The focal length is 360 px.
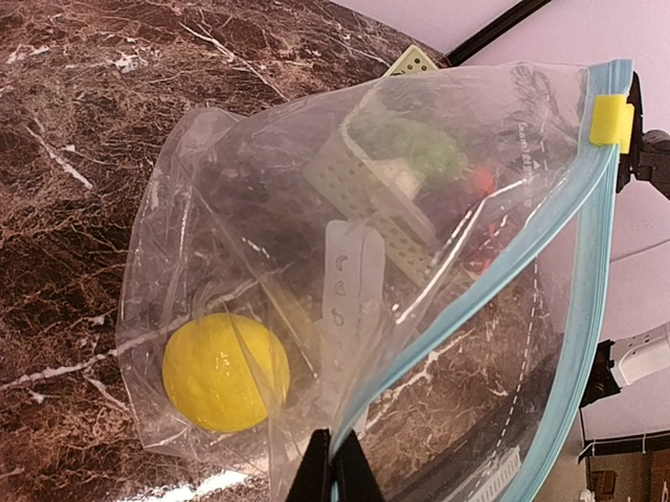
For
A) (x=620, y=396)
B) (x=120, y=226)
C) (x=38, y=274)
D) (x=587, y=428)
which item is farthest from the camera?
(x=587, y=428)

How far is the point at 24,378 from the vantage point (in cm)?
16.7

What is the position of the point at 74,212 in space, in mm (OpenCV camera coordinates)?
(-186, -29, 220)

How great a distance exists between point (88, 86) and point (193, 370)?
10.32 inches

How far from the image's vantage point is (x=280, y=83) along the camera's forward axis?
1.263 feet

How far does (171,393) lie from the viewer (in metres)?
0.194

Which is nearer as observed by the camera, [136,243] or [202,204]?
[136,243]

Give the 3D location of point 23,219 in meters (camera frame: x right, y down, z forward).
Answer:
(-0.218, -0.024, 0.195)

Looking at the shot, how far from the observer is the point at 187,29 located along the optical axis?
1.085 ft

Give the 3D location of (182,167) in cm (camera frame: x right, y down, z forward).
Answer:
(-12.2, -7.2, 28.4)

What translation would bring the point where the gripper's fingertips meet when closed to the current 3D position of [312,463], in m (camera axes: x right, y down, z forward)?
(-0.005, -0.006, -0.021)

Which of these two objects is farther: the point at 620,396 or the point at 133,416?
the point at 620,396

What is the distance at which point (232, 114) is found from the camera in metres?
0.328

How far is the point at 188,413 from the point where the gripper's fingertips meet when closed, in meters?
0.136

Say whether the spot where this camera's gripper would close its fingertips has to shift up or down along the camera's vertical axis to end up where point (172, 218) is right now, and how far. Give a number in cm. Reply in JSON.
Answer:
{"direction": "up", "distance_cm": 8.1}

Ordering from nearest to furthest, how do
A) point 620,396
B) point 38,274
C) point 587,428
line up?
1. point 38,274
2. point 620,396
3. point 587,428

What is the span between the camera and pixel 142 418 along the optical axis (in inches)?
8.14

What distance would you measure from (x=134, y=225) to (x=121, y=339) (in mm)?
86

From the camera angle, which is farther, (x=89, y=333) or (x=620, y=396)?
(x=620, y=396)

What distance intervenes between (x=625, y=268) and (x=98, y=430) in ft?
2.796

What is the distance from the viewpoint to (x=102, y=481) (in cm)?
17.3

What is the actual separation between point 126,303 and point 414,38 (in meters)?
0.783

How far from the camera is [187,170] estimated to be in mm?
285

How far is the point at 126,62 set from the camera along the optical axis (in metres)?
0.277

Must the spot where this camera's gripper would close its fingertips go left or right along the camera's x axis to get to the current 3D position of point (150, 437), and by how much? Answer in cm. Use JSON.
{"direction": "left", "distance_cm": 12.3}

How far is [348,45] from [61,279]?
506 mm

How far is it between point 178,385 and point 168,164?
18.1 centimetres
